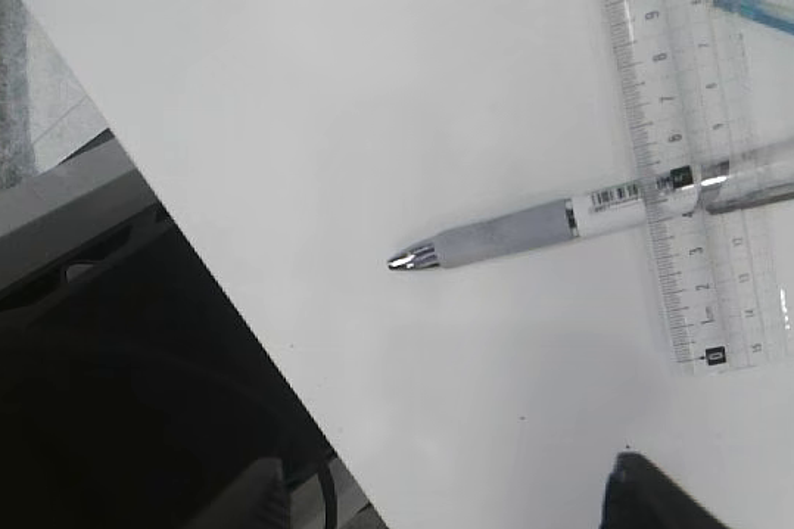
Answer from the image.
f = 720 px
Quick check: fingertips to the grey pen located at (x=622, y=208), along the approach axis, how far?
89mm
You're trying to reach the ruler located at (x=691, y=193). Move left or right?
Right
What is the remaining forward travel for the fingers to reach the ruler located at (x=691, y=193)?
87mm
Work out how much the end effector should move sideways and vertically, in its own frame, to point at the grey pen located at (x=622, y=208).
Right: 50mm, up: 21mm
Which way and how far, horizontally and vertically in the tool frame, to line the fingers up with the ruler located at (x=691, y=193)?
Right: 68mm, up: 26mm
